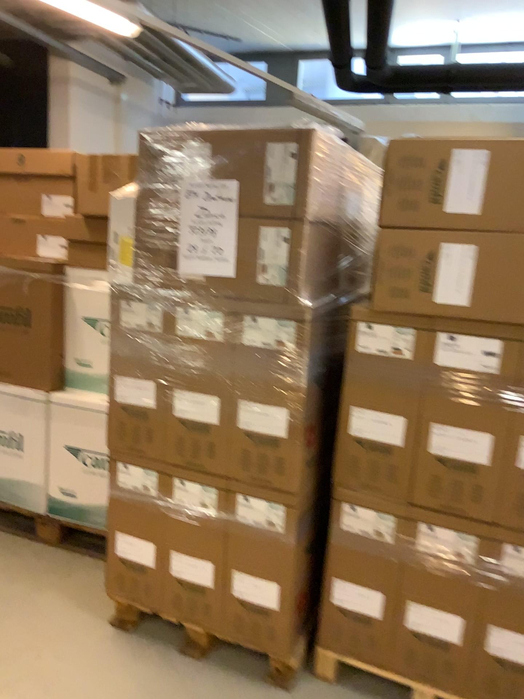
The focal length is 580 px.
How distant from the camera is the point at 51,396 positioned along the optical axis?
2752mm

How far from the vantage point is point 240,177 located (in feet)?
5.90

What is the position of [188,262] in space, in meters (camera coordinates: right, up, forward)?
(-0.24, 0.26, 1.91)

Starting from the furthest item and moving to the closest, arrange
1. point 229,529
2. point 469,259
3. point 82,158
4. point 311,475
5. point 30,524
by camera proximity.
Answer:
point 30,524, point 82,158, point 311,475, point 229,529, point 469,259

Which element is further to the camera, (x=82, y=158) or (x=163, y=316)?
(x=82, y=158)

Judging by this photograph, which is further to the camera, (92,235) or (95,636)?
(92,235)

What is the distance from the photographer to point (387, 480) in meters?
1.91

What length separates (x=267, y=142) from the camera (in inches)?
69.1

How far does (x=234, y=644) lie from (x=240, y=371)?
110 cm

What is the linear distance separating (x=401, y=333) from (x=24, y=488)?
6.87 ft

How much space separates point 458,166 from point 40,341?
2.03 m

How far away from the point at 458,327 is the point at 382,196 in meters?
0.46

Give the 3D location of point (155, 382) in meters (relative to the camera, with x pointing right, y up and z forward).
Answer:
(-0.37, -0.14, 2.04)

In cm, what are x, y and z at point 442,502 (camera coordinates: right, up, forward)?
(58, -51, 185)

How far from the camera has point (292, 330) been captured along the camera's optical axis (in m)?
1.83

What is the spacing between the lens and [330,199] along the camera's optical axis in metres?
2.00

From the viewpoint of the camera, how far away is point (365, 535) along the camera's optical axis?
197 centimetres

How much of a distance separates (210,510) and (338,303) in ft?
2.84

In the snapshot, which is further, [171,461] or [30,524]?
[30,524]

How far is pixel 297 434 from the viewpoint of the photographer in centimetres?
190

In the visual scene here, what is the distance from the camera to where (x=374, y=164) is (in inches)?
70.6

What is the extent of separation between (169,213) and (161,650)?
1.61 metres

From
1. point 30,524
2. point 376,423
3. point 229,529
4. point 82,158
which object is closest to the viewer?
point 376,423
